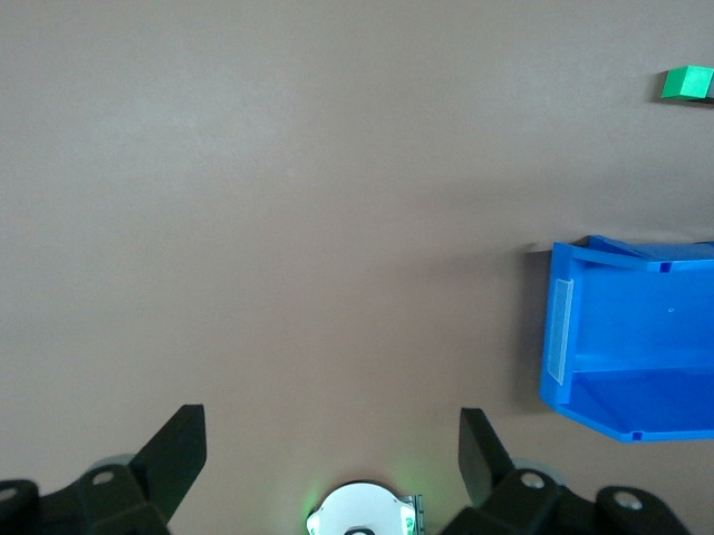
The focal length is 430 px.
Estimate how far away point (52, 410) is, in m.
0.667
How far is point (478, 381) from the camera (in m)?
0.668
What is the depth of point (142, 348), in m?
0.643
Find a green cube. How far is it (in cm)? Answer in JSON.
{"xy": [687, 83], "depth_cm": 53.7}
